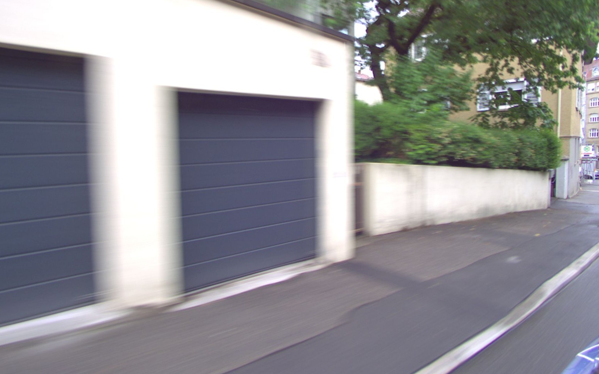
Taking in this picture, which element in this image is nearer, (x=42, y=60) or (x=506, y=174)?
(x=42, y=60)

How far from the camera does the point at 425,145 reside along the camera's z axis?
28.1ft

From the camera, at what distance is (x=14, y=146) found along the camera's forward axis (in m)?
3.08

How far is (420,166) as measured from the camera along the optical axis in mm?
8142

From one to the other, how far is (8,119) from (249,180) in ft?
8.24

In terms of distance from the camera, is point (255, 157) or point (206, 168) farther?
point (255, 157)

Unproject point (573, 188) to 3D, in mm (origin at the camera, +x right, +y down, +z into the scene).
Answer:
(13741, 76, 18977)

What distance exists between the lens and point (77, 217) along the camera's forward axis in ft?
11.2

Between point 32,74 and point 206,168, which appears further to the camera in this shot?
point 206,168

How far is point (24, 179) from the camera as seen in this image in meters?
3.14

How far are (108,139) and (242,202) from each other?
175 cm

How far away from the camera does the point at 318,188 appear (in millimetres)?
5504

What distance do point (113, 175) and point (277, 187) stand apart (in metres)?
2.13

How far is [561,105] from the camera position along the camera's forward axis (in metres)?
18.6

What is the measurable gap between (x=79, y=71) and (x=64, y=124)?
49 cm

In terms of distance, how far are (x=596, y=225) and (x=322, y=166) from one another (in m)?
8.51

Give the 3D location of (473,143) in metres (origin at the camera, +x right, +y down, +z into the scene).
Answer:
(4.39, -1.06, 9.42)

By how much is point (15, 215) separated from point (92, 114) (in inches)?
41.7

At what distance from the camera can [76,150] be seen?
11.2 feet

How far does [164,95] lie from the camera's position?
3.94 m

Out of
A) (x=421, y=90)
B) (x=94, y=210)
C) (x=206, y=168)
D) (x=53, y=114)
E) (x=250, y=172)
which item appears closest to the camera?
(x=53, y=114)

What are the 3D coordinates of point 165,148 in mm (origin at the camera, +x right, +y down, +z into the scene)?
(-1474, -405, 4020)

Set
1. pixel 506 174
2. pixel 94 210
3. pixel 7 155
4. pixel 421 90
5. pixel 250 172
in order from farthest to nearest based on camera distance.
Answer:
1. pixel 506 174
2. pixel 421 90
3. pixel 250 172
4. pixel 94 210
5. pixel 7 155
